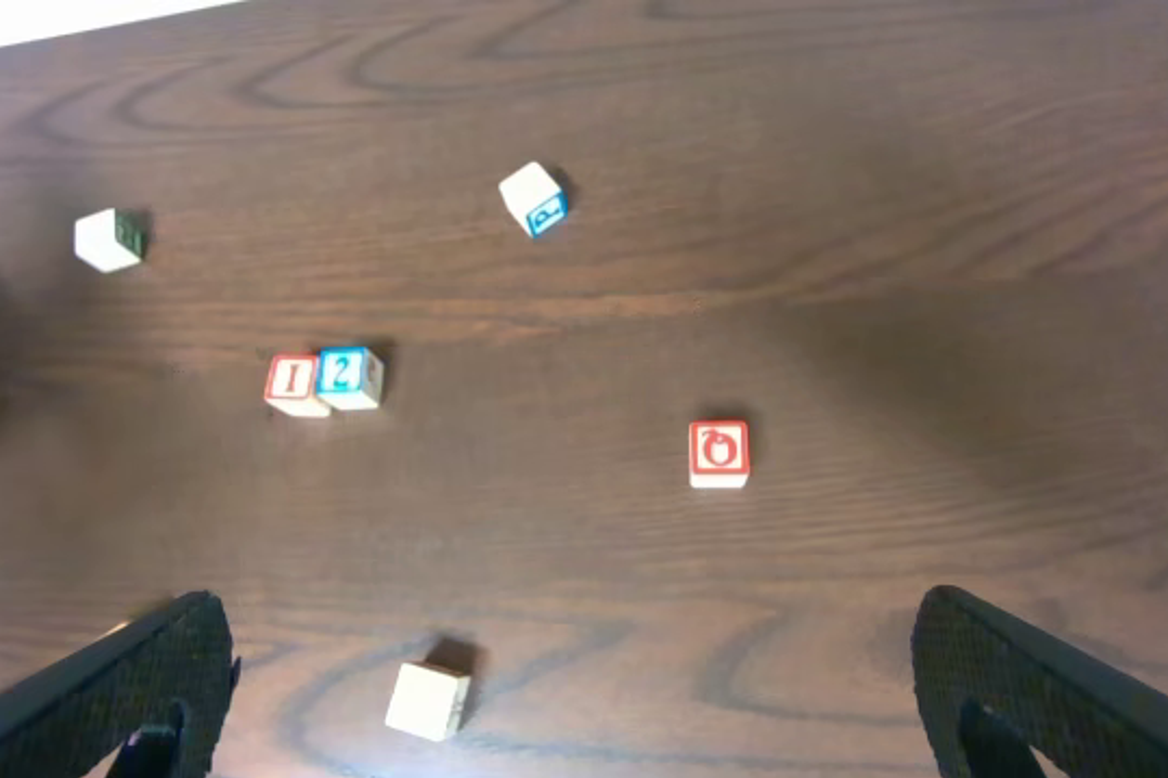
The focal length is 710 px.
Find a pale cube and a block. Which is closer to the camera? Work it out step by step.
Pale cube: at (536, 202), depth ~ 45.0 cm
Block: at (430, 690), depth ~ 35.6 cm
Compare the depths: 35.6 < 45.0
Answer: block
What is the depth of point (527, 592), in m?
0.40
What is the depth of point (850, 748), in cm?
34.6
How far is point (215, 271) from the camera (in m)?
0.51
